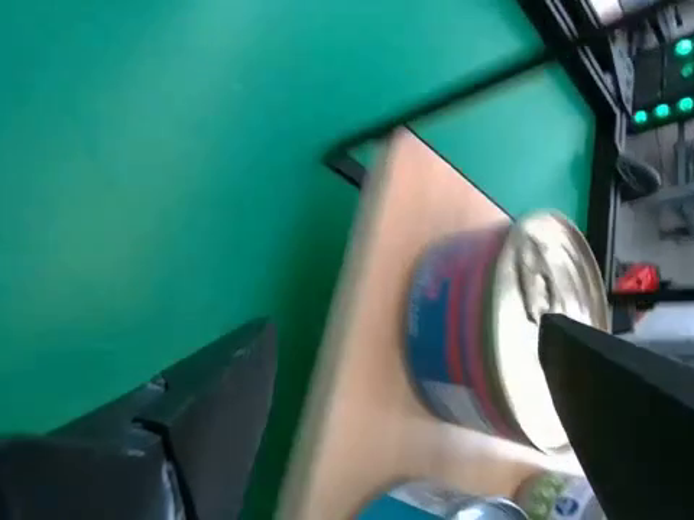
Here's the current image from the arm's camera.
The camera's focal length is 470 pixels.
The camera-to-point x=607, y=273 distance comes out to 38 cm.
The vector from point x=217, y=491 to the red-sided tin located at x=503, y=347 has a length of 10 cm.
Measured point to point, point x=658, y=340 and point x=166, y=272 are 324 cm apart.
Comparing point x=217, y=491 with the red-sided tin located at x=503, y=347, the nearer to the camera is point x=217, y=491.
